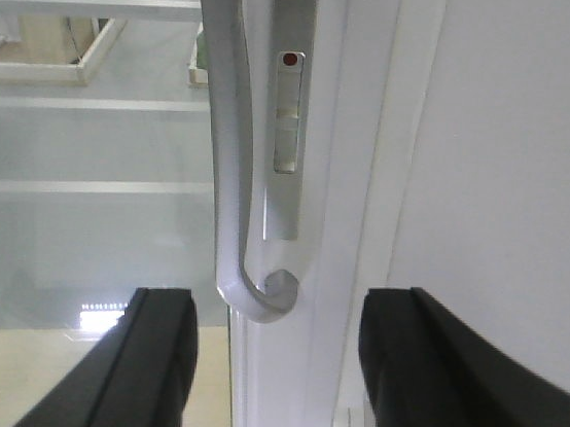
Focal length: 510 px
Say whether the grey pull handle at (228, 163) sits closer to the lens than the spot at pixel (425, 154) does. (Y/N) Y.
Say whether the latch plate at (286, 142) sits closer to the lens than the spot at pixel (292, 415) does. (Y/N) Y.
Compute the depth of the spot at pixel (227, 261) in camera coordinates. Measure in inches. 14 in.
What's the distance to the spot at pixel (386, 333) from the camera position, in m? 0.10 m.
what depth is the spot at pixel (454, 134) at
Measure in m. 0.36 m.
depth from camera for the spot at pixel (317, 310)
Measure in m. 0.44 m.
